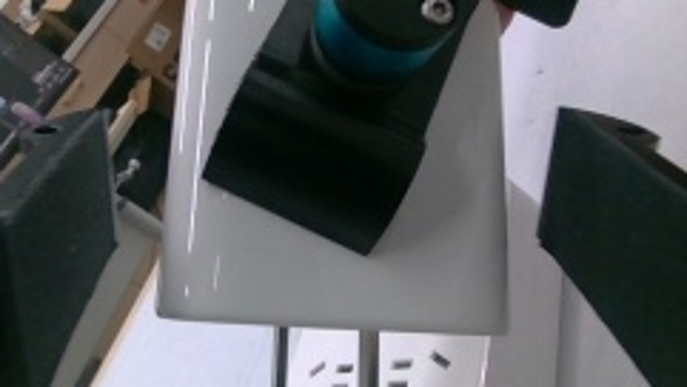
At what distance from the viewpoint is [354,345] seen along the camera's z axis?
0.21m

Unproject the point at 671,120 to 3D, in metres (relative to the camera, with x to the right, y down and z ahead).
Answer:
(0.104, -0.024, 0.208)

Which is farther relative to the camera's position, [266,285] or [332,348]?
[332,348]

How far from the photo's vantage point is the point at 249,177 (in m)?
0.08

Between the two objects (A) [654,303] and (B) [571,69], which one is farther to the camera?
(B) [571,69]

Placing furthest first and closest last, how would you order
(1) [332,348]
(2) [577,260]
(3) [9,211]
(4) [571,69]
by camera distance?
(4) [571,69]
(1) [332,348]
(2) [577,260]
(3) [9,211]

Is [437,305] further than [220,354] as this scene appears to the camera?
No

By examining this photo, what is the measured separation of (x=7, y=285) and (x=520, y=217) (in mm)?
159

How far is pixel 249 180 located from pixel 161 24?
274.6 centimetres

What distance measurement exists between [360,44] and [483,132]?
0.095 feet

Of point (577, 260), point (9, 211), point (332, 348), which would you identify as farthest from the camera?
point (332, 348)

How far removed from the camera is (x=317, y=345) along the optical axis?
0.737 ft

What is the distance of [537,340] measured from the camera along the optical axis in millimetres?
182

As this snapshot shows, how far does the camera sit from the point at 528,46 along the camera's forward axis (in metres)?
0.29

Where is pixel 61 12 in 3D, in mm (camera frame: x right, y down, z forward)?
(-1348, -862, 2768)

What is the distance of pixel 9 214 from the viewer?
6.9 centimetres

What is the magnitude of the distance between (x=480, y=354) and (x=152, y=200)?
266.2 centimetres

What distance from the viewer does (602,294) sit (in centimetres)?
9.6

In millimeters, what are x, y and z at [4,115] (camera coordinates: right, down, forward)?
(-870, -198, 1489)

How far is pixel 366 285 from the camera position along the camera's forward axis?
0.08 metres

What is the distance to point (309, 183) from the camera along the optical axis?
0.08m

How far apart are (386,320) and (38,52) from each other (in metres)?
1.94
